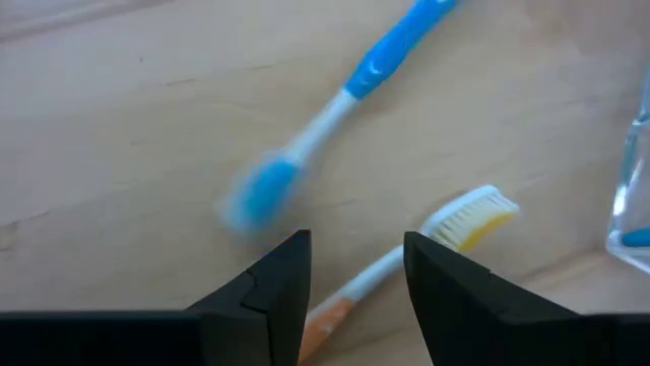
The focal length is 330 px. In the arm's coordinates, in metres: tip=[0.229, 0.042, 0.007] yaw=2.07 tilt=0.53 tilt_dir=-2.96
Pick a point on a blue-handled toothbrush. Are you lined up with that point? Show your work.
Blue-handled toothbrush: pixel (335, 102)
Where the gripper would land: (351, 242)
Gap right in the picture ~ -0.006 m
Gap up in the picture ~ 0.052 m
Picture right, in the arm's axes = (cos(yaw), sin(yaw)) = (cos(2.07), sin(2.07)) = (-0.479, 0.878)
Picture up, in the arm's axes = (-sin(yaw), cos(yaw)) = (-0.878, -0.479)
Move = gap right * picture right + gap up * picture up = -0.006 * (-0.479, 0.878) + 0.052 * (-0.878, -0.479) = (-0.043, -0.030) m
Goal = tip + move = (0.229, 0.042) + (-0.043, -0.030) = (0.186, 0.012) m
Length of the move = sqrt((-0.043)**2 + (-0.030)**2) = 0.052 m
Lined up (within 0.02 m)? 0.052 >= 0.02, so no
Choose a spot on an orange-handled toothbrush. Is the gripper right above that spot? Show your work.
Orange-handled toothbrush: pixel (377, 272)
Where the gripper would land: (351, 242)
Gap right in the picture ~ 0.009 m
Gap up in the picture ~ -0.011 m
Picture right, in the arm's axes = (cos(yaw), sin(yaw)) = (cos(2.07), sin(2.07)) = (-0.479, 0.878)
Picture up, in the arm's axes = (-sin(yaw), cos(yaw)) = (-0.878, -0.479)
Move = gap right * picture right + gap up * picture up = 0.009 * (-0.479, 0.878) + (-0.011) * (-0.878, -0.479) = (0.005, 0.013) m
Goal = tip + move = (0.229, 0.042) + (0.005, 0.013) = (0.234, 0.055) m
Length of the move = sqrt(0.005**2 + 0.013**2) = 0.014 m
Lined up (within 0.02 m)? 0.014 < 0.02, so yes
